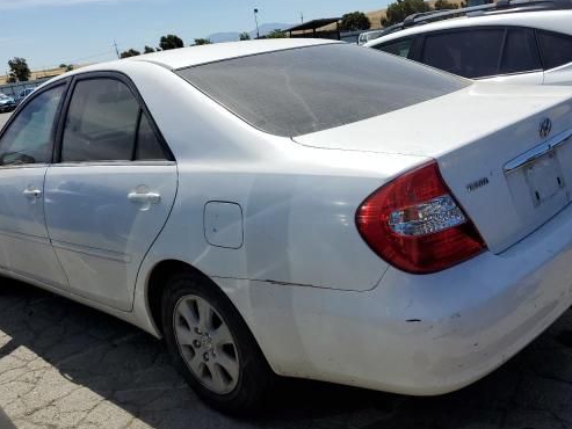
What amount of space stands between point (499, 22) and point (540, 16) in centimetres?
32

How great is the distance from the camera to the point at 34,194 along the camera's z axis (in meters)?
3.64

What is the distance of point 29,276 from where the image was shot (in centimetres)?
403

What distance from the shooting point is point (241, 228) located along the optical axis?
238cm

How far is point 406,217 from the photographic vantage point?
2.05m

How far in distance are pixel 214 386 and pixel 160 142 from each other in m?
1.11

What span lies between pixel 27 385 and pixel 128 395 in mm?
657

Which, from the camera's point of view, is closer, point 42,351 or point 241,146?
point 241,146

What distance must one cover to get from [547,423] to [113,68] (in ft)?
8.44

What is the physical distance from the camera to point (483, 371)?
214 cm

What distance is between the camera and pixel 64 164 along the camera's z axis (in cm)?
348

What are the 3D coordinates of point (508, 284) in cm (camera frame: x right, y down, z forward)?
(74, 23, 213)

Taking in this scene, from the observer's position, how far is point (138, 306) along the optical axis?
305 cm

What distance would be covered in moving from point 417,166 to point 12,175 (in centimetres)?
283

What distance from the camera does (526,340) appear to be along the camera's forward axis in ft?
7.43

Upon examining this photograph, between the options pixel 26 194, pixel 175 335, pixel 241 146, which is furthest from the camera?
pixel 26 194

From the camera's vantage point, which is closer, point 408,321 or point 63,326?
point 408,321

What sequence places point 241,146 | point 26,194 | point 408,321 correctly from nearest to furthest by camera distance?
point 408,321 < point 241,146 < point 26,194

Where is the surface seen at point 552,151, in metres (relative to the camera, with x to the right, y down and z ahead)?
(1.07, -0.25, 2.56)

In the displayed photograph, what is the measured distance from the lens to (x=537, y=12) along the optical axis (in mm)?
4800

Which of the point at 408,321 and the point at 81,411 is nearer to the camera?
the point at 408,321

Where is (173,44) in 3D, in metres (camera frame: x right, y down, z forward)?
(-10.47, -15.82, 59.53)

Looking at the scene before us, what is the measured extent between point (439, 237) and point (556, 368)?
1239 mm
